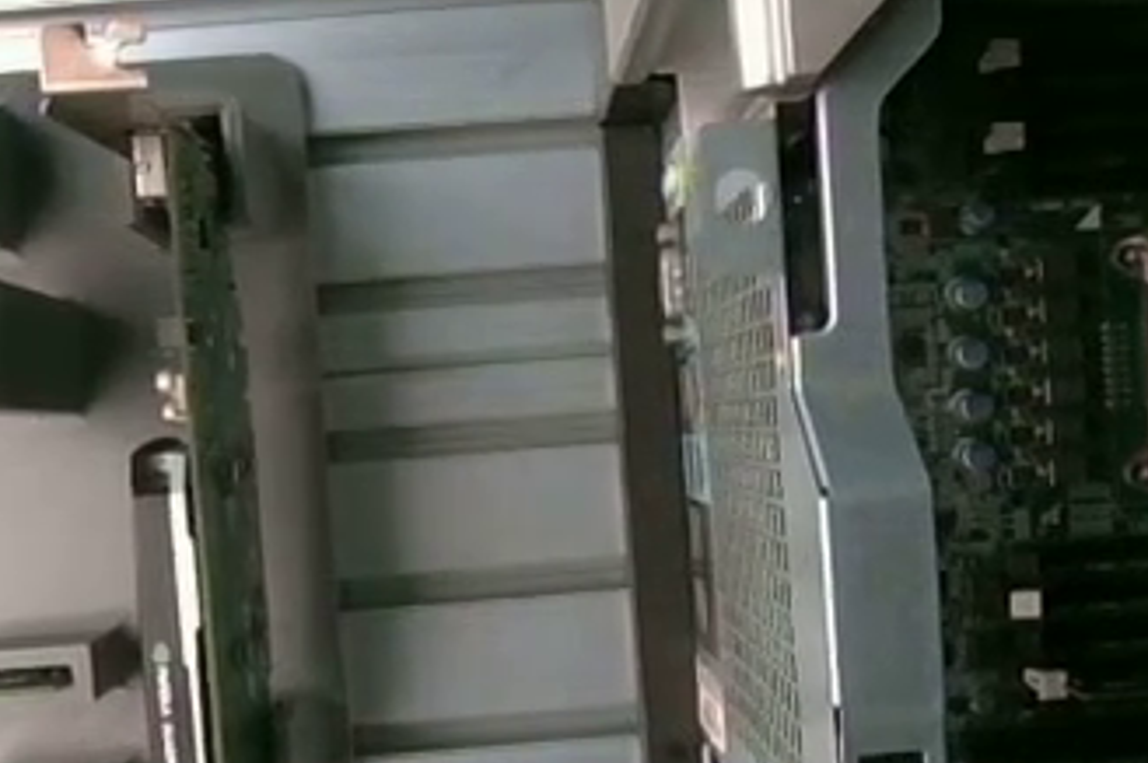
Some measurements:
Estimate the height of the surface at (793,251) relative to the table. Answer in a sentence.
Its height is 138 mm.
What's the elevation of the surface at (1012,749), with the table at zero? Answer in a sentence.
It's 0 mm up.
